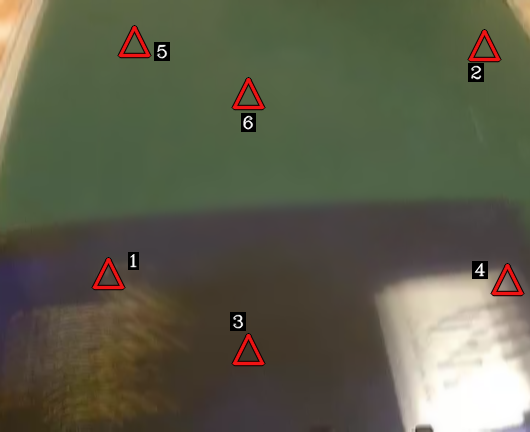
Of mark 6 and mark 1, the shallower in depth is mark 1.
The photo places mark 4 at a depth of thirty-six centimetres.
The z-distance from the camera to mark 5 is forty-one centimetres.
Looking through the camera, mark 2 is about fifty-five centimetres away.
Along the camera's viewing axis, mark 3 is twenty-nine centimetres out.
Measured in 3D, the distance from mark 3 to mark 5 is twenty-six centimetres.
